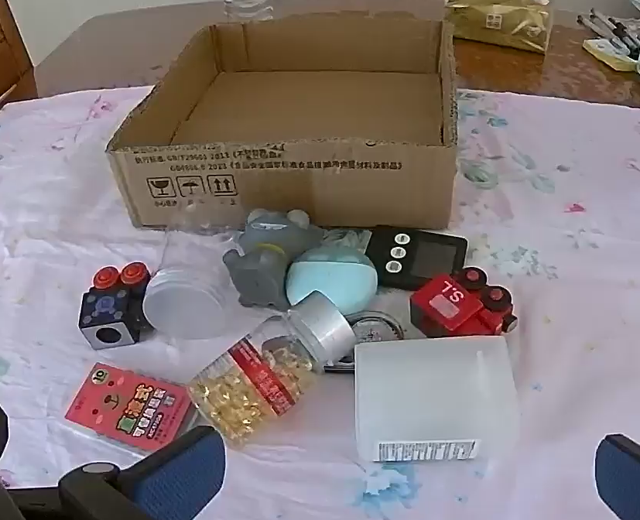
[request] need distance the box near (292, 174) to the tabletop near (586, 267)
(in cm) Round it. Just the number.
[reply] 22
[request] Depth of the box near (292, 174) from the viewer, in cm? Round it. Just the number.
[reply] 40
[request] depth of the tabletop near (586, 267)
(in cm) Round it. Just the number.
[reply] 38
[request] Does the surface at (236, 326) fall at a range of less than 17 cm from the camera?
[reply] no
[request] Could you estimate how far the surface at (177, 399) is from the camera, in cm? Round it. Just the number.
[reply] 33
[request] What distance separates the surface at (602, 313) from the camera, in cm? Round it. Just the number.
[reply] 35
